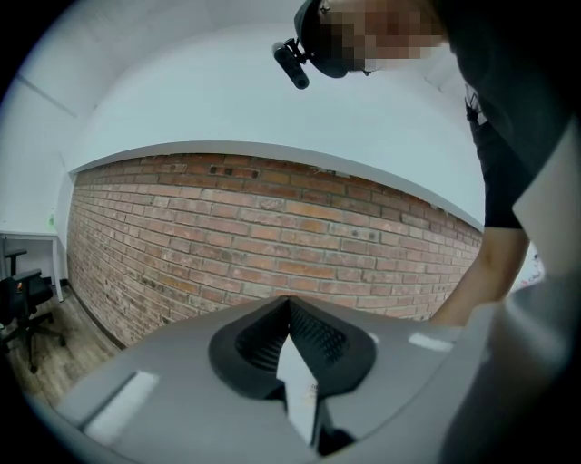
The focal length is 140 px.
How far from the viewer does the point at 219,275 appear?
1.625 ft

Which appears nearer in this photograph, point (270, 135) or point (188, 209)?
point (270, 135)

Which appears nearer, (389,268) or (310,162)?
(310,162)

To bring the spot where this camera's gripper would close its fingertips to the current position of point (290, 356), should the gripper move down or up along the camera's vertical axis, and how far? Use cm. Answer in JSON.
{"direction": "down", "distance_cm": 35.0}

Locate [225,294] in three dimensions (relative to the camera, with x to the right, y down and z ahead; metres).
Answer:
(-0.258, 0.252, 0.491)

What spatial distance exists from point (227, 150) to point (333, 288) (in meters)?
0.674

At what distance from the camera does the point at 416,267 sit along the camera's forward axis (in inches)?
20.99

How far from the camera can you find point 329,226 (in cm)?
52.2

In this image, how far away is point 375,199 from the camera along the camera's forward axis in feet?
1.759

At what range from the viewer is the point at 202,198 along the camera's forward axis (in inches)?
19.79

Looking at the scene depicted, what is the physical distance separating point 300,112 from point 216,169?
1.298ft

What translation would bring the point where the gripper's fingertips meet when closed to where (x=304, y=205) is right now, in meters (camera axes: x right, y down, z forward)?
(0.048, -0.154, 0.411)

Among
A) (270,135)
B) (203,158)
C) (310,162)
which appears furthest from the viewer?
(203,158)

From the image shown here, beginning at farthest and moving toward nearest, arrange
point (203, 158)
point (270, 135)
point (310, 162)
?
point (203, 158)
point (310, 162)
point (270, 135)

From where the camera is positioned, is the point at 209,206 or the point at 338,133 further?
the point at 209,206

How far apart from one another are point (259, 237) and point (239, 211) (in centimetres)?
12.9

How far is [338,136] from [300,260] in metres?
0.462

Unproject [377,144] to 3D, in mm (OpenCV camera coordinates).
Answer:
(315, -316, 399)

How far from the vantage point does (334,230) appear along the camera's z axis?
522 millimetres

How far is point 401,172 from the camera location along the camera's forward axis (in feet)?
1.316

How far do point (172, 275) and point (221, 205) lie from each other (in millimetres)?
383

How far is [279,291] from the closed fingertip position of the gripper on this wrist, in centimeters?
43.4

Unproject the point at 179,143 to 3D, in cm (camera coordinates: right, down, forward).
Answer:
(-41.8, -33.2, 38.0)

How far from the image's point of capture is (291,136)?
0.384 m

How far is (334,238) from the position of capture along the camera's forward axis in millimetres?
520

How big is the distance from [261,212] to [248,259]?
0.614 feet

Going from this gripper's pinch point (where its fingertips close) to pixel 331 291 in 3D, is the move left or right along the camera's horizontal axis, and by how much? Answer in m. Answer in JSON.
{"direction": "right", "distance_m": 0.158}
